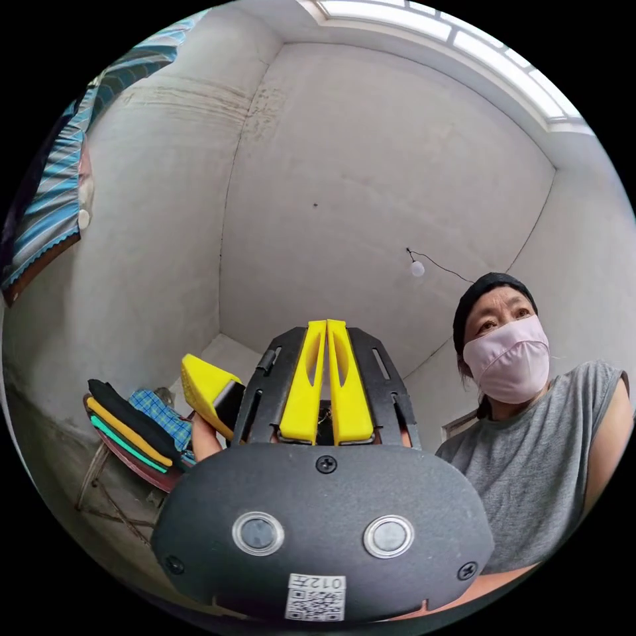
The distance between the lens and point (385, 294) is 199.4 cm.
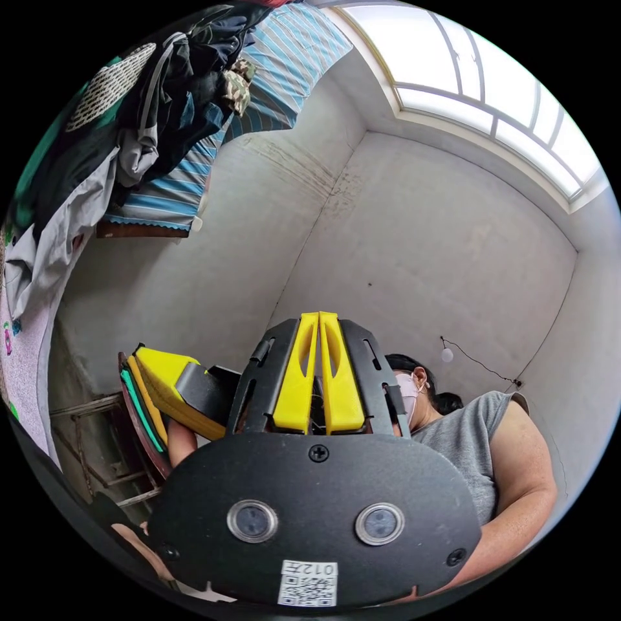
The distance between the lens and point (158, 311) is 142.8 cm.
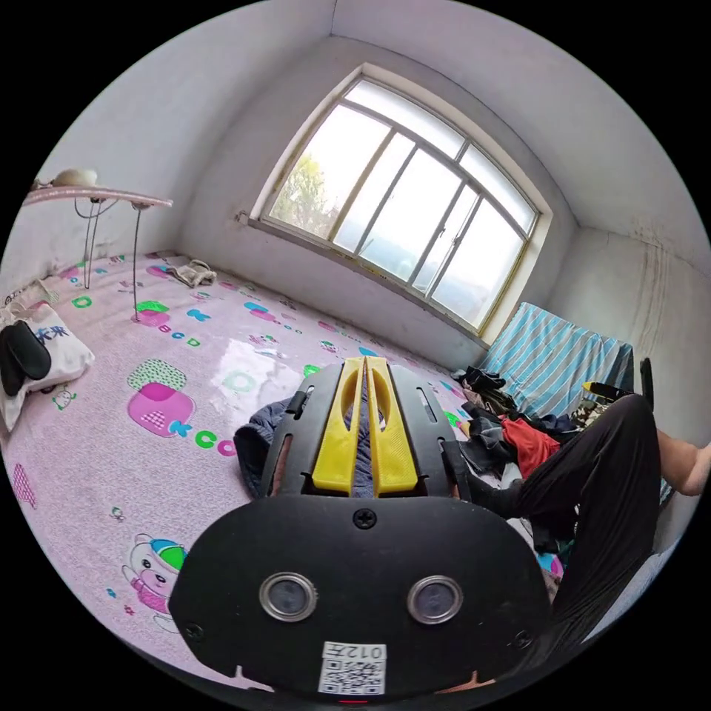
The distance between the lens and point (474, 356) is 240.3 cm.
